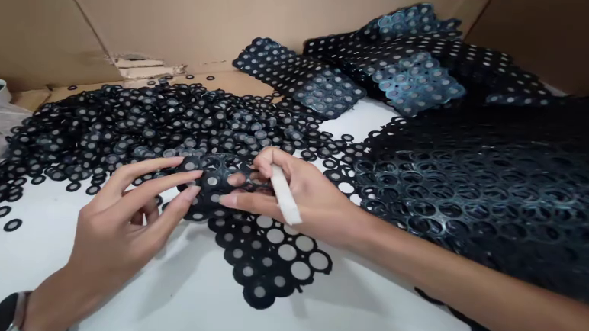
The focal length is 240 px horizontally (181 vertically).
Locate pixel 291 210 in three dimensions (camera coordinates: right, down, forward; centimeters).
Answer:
(-0.5, 4.6, 21.5)

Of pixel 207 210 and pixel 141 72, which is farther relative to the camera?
pixel 141 72

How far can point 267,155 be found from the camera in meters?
0.26

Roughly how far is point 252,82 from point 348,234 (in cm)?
40.4

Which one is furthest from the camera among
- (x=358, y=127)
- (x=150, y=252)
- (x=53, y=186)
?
(x=358, y=127)

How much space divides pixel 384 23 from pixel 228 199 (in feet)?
1.80

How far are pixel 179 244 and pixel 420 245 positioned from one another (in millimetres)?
228

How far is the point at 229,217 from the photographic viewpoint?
311 mm

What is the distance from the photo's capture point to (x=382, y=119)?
0.46 meters

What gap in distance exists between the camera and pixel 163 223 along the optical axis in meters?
0.21

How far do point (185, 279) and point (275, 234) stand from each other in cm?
10.9

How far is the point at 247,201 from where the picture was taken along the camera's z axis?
0.786 feet

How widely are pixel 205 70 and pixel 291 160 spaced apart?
39.5 centimetres

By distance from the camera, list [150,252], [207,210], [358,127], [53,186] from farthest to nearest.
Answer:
[358,127] > [53,186] > [207,210] > [150,252]

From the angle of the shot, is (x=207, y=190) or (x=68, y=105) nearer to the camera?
(x=207, y=190)

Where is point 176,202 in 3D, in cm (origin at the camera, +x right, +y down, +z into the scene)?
(-10.9, 4.7, 22.2)

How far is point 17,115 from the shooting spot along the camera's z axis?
1.031 ft

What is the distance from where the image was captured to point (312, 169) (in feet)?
0.84

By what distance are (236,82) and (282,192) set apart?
1.199ft

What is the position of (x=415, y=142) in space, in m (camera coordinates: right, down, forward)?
(0.167, -0.049, 0.402)

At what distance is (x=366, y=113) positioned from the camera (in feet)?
1.52

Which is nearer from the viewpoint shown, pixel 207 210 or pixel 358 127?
pixel 207 210

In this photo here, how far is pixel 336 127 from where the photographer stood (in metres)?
0.43
